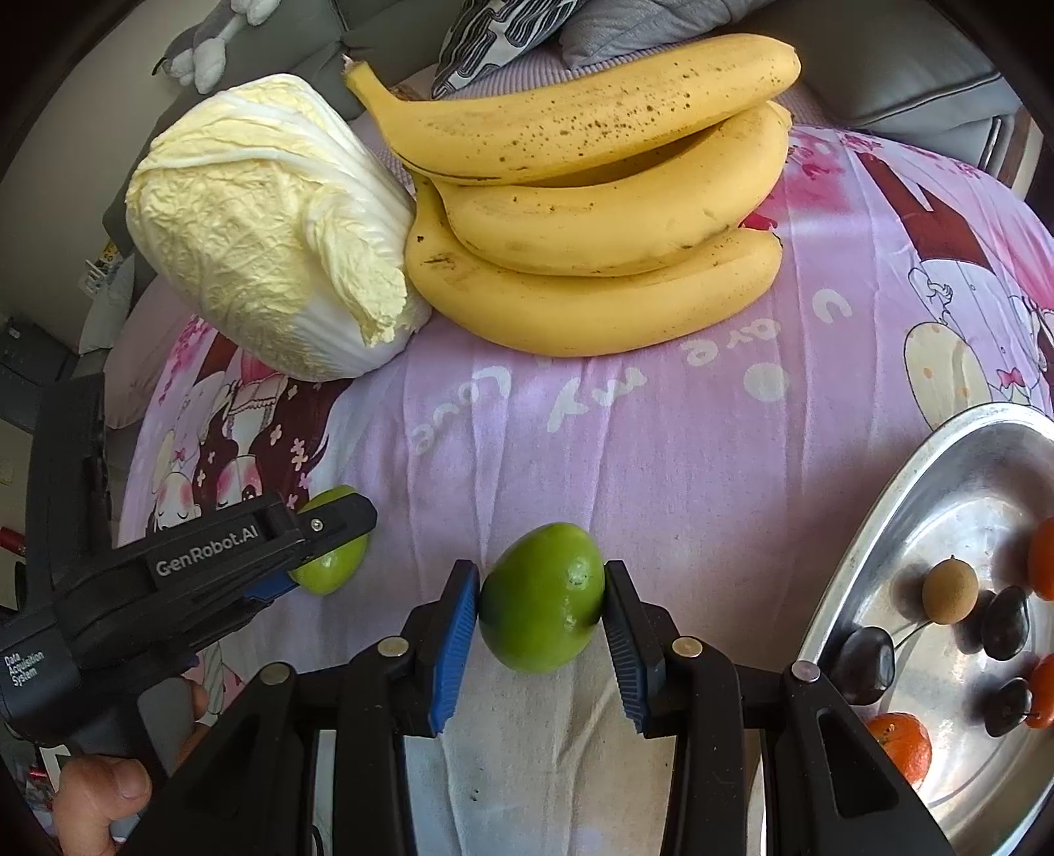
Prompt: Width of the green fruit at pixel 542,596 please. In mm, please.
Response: About 35 mm.

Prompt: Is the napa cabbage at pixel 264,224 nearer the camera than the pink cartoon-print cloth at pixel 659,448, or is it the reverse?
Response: The napa cabbage.

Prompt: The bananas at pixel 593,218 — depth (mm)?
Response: About 123 mm.

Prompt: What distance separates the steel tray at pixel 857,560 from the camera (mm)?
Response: About 88 mm.

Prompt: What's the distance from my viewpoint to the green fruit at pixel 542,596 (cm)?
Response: About 10.4 cm.

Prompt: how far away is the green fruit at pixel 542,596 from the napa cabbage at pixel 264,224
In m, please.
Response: About 0.147 m.

